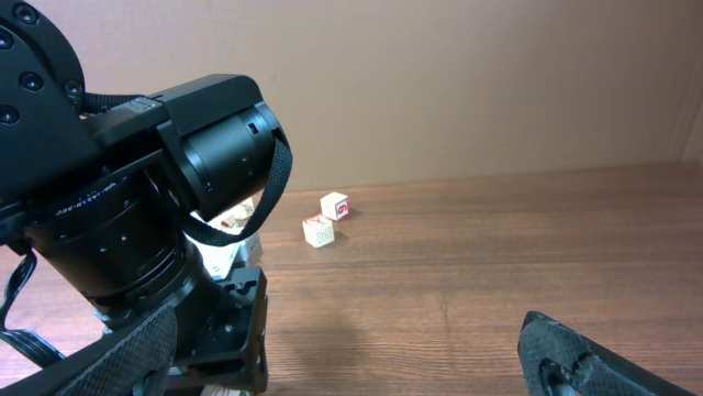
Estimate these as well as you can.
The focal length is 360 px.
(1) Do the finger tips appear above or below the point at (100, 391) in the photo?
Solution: above
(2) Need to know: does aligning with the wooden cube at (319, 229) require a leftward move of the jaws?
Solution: yes
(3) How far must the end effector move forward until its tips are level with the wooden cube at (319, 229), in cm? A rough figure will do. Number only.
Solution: 33
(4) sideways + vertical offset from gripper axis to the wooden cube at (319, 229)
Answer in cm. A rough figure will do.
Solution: 4 to the left, 16 down
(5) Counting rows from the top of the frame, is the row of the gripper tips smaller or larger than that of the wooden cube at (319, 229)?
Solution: larger
